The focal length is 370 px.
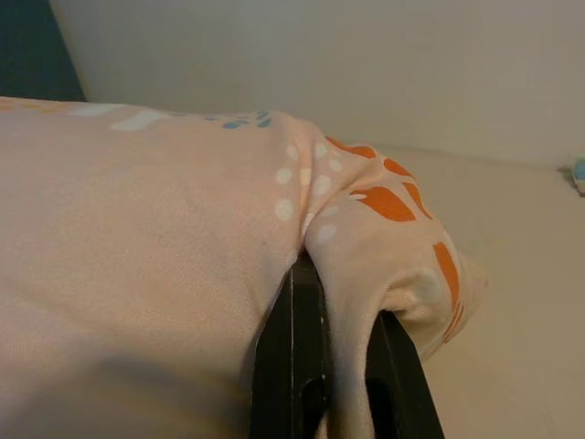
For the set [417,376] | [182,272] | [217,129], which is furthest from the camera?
[217,129]

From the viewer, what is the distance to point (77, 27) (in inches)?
32.82

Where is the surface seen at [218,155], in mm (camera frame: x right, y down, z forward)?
(-25, -19, 121)

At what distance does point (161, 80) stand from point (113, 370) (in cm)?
92.4

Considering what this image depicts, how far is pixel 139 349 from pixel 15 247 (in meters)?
0.039

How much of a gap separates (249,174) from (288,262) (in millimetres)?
33

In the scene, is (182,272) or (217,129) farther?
(217,129)

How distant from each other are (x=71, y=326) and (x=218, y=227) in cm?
4.0

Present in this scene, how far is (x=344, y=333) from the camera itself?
7.1 centimetres

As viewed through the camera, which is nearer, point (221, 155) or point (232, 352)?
point (232, 352)

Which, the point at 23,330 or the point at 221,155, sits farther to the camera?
the point at 221,155

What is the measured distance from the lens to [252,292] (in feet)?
0.297

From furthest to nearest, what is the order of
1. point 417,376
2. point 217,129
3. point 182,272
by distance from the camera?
point 217,129
point 182,272
point 417,376

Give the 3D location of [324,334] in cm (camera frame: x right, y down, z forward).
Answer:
(0.6, 2.4, 7.3)

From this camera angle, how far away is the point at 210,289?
89 millimetres

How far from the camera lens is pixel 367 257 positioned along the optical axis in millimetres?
86

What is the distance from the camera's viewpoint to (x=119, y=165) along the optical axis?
0.107 meters

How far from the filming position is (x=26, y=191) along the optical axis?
0.315 feet

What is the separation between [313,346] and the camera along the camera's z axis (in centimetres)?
6.9

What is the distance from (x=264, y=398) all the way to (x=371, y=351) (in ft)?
0.071

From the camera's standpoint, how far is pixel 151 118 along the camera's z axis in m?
0.137

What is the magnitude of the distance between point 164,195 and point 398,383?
0.246ft

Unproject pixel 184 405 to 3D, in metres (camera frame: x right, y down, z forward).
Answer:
(-0.024, 0.041, 0.078)
